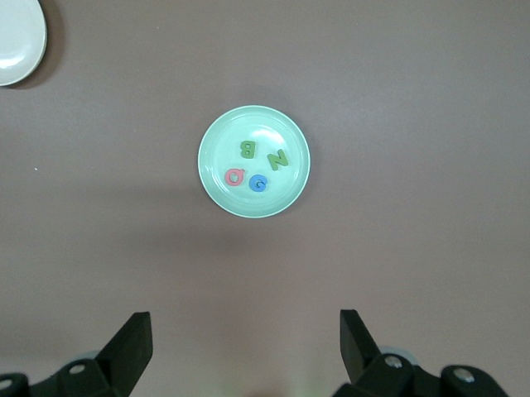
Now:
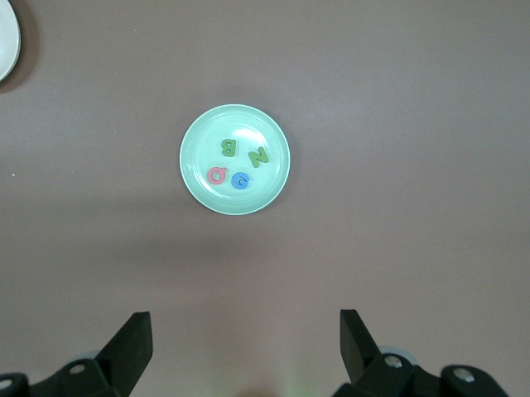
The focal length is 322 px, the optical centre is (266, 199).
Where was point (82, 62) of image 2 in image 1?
[105, 59]
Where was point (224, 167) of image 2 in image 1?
[243, 169]
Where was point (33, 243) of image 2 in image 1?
[52, 237]
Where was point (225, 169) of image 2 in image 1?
[243, 171]
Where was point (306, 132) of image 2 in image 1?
[328, 136]
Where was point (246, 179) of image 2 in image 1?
[264, 182]
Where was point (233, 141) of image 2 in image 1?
[253, 143]
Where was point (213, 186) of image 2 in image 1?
[230, 188]
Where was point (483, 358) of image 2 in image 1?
[503, 378]
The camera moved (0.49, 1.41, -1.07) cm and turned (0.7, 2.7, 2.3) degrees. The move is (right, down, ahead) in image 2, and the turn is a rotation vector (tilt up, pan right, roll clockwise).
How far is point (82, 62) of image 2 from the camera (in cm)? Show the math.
Same point in image 1: (105, 59)
Lens distortion: small
With the camera's turn undone = (105, 59) rotated by (-0.7, -2.7, -2.3) degrees = (81, 67)
Shift in y = 67 - 62 = 5 px, too small to triangulate
Depth: about 57.0 cm
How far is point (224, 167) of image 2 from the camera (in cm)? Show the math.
Same point in image 1: (243, 169)
Lens distortion: small
With the camera's turn undone = (243, 169) rotated by (-0.7, -2.7, -2.3) degrees = (227, 174)
Shift in y = 174 - 167 = 7 px, too small to triangulate
Depth: about 59.7 cm
